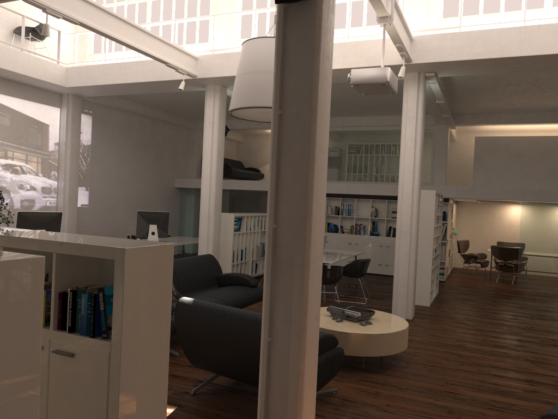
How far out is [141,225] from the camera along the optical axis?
13.5 metres

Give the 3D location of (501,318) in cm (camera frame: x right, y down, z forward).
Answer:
(477, 233, 1037)

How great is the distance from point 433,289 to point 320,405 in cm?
795

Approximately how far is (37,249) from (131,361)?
1079 mm

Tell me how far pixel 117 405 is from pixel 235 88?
5.35 meters

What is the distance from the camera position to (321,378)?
533 centimetres

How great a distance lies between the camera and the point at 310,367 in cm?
411

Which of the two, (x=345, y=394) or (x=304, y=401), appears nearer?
(x=304, y=401)

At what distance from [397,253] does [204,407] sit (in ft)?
19.1

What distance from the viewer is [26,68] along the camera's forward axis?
1153 centimetres

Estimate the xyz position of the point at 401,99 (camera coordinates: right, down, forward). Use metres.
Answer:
(3.48, -3.12, 13.73)

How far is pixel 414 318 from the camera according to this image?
9.97m

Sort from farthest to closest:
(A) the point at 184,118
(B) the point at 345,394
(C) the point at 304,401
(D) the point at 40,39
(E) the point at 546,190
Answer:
(A) the point at 184,118, (E) the point at 546,190, (D) the point at 40,39, (B) the point at 345,394, (C) the point at 304,401

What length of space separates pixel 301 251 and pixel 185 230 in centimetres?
1552

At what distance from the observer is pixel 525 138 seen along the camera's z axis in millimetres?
15168

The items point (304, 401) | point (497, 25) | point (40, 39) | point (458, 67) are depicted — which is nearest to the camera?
point (304, 401)

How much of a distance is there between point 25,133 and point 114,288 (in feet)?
36.8

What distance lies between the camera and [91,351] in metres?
3.29

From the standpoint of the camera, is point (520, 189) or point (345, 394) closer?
point (345, 394)

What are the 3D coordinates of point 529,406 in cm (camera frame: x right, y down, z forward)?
(296, 232, 569)

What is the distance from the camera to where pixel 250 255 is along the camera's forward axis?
13.5 metres

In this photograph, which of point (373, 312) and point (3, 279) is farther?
point (373, 312)

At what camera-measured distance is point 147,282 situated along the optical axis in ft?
11.2
